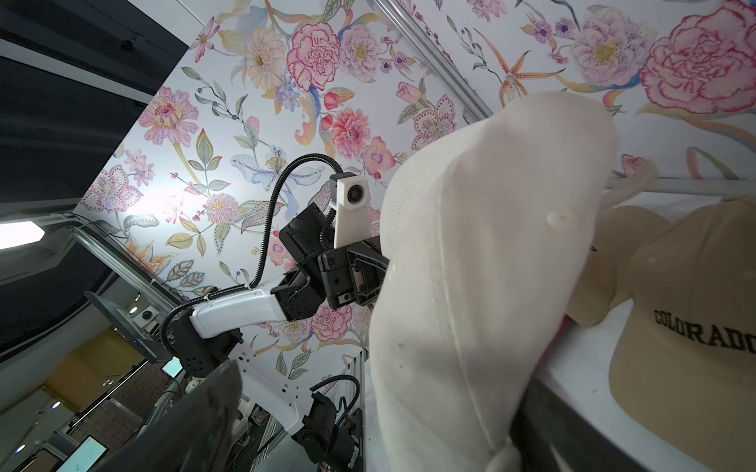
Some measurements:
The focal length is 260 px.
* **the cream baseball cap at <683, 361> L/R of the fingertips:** right
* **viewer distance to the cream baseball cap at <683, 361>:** 0.26m
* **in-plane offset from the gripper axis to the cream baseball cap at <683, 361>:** 0.31m to the right; 0.14m down
